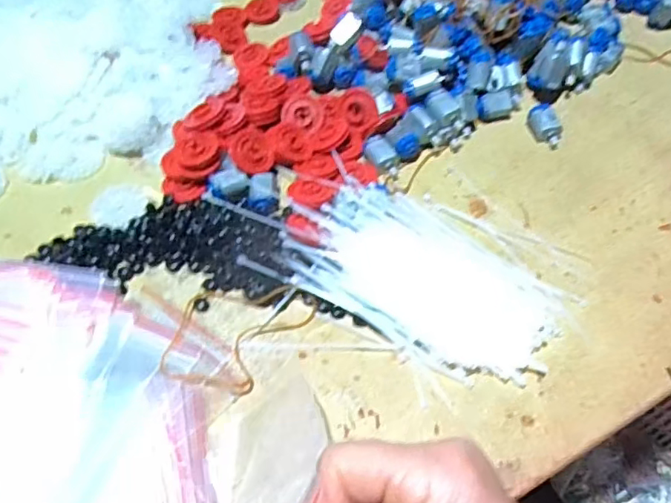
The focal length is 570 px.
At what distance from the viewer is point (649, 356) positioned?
32.7 centimetres

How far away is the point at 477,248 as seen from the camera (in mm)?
376

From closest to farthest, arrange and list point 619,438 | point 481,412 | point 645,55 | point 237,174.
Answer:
1. point 481,412
2. point 237,174
3. point 645,55
4. point 619,438

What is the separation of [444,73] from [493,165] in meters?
0.077

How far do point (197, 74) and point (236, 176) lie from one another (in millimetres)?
114

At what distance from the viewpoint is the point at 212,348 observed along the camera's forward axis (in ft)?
1.110

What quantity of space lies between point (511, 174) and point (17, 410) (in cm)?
35.2

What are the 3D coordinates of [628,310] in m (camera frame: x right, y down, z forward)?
(0.179, 0.036, 0.346)

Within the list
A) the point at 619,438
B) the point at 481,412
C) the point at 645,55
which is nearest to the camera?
the point at 481,412

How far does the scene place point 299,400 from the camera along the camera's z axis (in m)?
0.321

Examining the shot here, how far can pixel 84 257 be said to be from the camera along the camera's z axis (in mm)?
370

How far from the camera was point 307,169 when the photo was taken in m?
0.404

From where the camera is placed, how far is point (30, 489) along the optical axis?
291mm

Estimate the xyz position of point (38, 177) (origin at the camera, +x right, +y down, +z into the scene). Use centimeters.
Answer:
(-21.8, -5.4, 41.6)

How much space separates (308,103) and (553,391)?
10.54 inches

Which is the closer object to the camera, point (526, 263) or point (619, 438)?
point (526, 263)

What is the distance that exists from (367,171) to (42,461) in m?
0.271

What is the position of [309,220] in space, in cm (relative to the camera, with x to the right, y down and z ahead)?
(-1.7, -2.0, 36.6)

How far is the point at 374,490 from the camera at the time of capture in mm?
203

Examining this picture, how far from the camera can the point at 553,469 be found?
0.962ft

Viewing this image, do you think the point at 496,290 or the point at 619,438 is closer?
the point at 496,290

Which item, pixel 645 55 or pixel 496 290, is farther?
pixel 645 55

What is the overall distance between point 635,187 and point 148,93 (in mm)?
365
